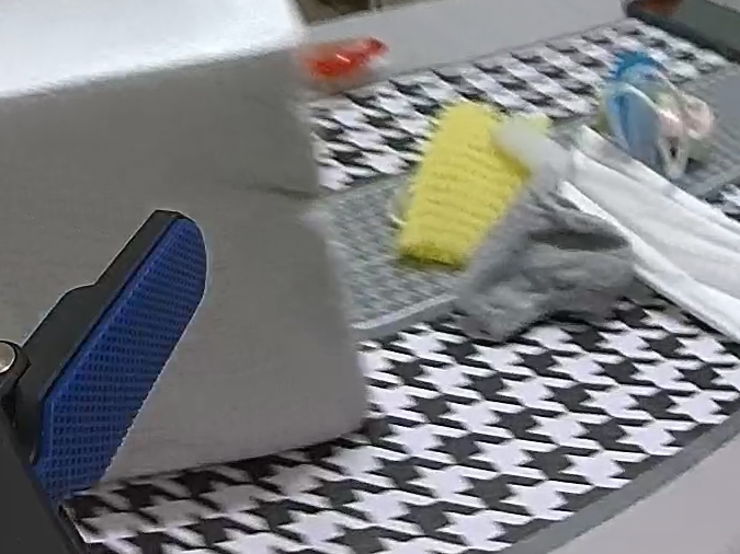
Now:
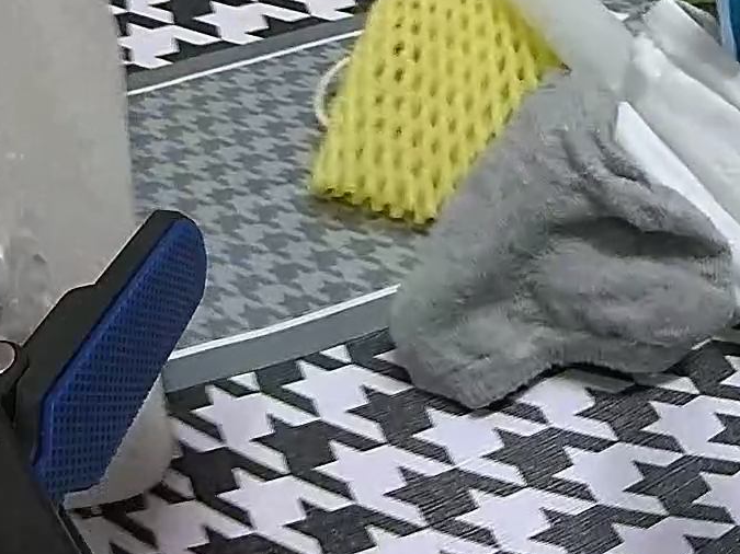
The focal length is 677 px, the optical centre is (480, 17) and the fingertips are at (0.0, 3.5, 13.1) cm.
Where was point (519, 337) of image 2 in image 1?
[521, 299]
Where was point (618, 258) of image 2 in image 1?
[568, 250]
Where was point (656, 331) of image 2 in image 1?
[592, 282]
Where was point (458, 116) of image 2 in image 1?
[479, 210]
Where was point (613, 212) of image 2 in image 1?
[562, 225]
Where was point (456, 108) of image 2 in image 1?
[477, 207]
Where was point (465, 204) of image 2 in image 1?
[486, 243]
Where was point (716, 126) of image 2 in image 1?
[618, 188]
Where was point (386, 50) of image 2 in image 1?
[431, 186]
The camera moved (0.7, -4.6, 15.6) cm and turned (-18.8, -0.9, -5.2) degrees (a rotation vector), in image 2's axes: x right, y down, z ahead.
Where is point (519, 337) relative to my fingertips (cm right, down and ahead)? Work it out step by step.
Match in image 1: (521, 299)
Lens distortion: large, but it has little effect on this depth
Without the rotation = (521, 299) rotated by (18.8, 0.9, 5.2) degrees = (514, 65)
Disparity in y = 65 - 337 = -272 px
Pixels from centre = 65 - 17 = 48 px
Depth = (focal length * move down - pixels from centre * move ahead) / disparity = (677 * (-4.6) - 48 * 15.6) / (-272) = (-3114.2 - 748.8) / (-272) = -3863 / (-272) = 14.2 cm
Right of the camera: about 0.9 cm
Down from the camera: about 7.3 cm
Offset = (right, down, depth) - fingertips = (0.9, 7.3, 14.2) - (0.0, 3.5, 13.1) = (0.9, 3.8, 1.1) cm
Between the fingers? no
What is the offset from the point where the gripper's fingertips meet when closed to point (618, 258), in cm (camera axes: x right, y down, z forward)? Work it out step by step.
Match in image 1: (568, 250)
Lens distortion: large, but it has little effect on this depth
Without the rotation = (568, 250) rotated by (18.8, 0.9, 5.2) degrees = (563, 27)
Disparity in y = 27 - 258 = -231 px
Pixels from centre = 27 - 17 = 10 px
Depth = (focal length * move down - pixels from centre * move ahead) / disparity = (677 * (-4.6) - 10 * 15.6) / (-231) = (-3114.2 - 156) / (-231) = -3270.2 / (-231) = 14.2 cm
Right of the camera: about 3.1 cm
Down from the camera: about 5.4 cm
Offset = (right, down, depth) - fingertips = (3.1, 5.4, 14.2) - (0.0, 3.5, 13.1) = (3.1, 1.9, 1.1) cm
Between the fingers? no
